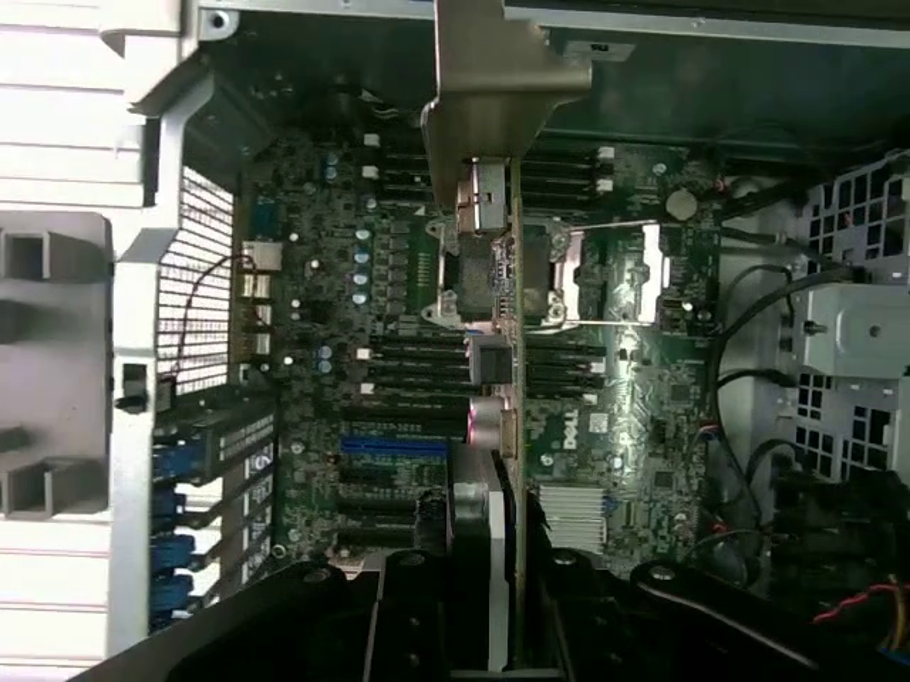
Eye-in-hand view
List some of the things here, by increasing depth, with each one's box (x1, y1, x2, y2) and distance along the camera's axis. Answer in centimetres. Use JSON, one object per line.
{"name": "gray plastic panel", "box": [782, 153, 910, 480], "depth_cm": 33.3}
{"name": "gray plastic panel", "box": [0, 212, 112, 519], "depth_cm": 34.4}
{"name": "black cable", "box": [746, 439, 803, 483], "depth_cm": 35.2}
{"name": "green motherboard", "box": [246, 131, 719, 575], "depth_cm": 36.6}
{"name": "black cable", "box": [721, 226, 836, 267], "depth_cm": 37.3}
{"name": "black cable", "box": [718, 368, 798, 388], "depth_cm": 37.8}

